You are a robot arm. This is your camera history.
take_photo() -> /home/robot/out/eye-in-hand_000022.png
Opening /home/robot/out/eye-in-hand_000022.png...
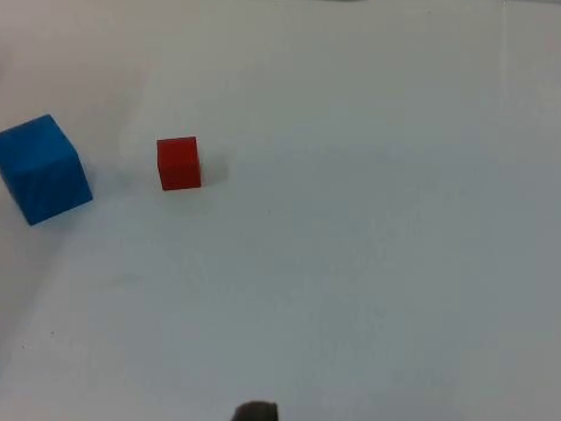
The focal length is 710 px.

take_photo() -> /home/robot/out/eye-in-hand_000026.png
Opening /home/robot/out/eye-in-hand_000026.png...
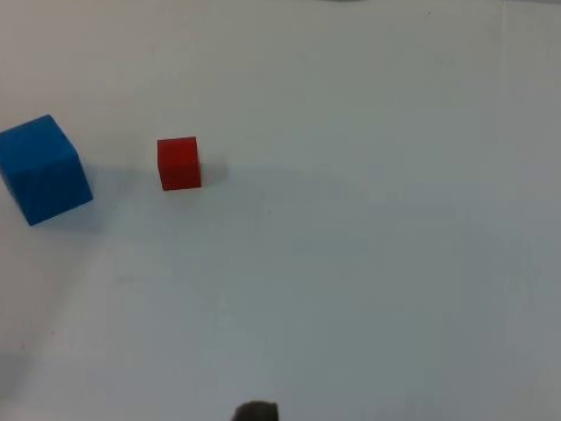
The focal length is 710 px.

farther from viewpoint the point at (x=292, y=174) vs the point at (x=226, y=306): the point at (x=292, y=174)
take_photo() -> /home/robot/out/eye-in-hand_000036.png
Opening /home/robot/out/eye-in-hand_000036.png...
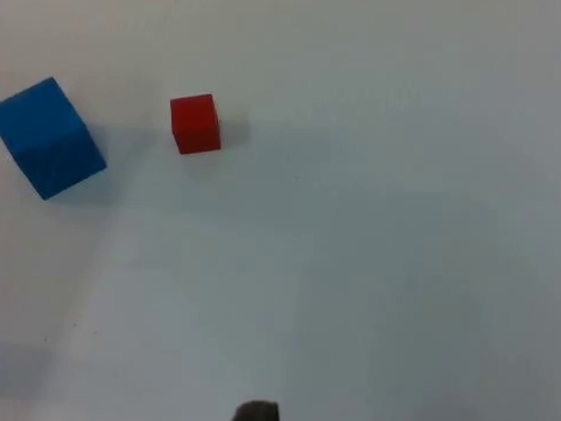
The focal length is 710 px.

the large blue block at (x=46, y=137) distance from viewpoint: 47 cm
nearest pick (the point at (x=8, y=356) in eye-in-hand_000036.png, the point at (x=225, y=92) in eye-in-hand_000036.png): the point at (x=8, y=356) in eye-in-hand_000036.png
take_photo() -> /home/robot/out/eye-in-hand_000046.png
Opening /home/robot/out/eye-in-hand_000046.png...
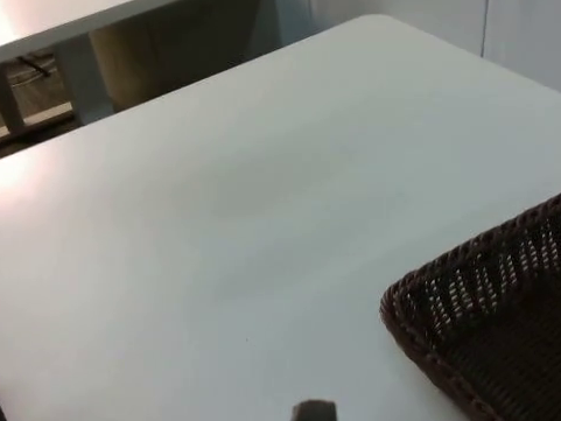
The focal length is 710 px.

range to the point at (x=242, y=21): 143 cm
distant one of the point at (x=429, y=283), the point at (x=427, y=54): the point at (x=427, y=54)
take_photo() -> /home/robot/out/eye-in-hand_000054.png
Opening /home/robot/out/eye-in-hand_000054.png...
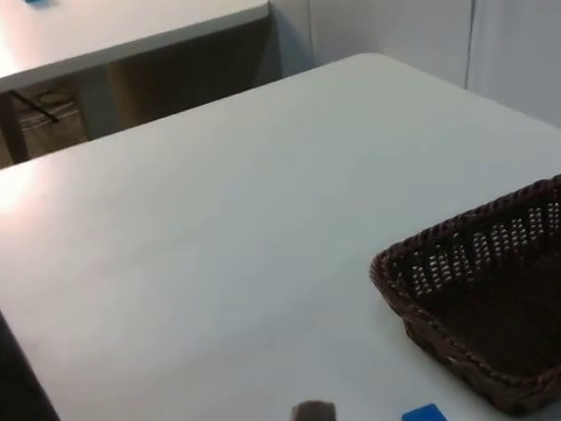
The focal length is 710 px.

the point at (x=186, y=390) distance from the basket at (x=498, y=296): 29 cm
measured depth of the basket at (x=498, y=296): 64 cm
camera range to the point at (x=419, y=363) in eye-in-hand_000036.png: 42 cm
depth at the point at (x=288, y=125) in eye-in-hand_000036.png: 52 cm
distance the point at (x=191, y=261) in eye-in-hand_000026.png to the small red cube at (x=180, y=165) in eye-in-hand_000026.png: 8 cm
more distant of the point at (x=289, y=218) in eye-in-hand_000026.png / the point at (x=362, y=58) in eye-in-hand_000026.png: the point at (x=362, y=58) in eye-in-hand_000026.png
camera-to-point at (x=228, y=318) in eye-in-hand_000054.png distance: 66 cm
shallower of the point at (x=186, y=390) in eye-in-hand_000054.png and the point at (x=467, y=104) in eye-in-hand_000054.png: the point at (x=186, y=390) in eye-in-hand_000054.png
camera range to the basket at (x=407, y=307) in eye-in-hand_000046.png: 53 cm
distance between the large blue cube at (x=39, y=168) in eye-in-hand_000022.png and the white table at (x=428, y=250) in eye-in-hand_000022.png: 28 cm
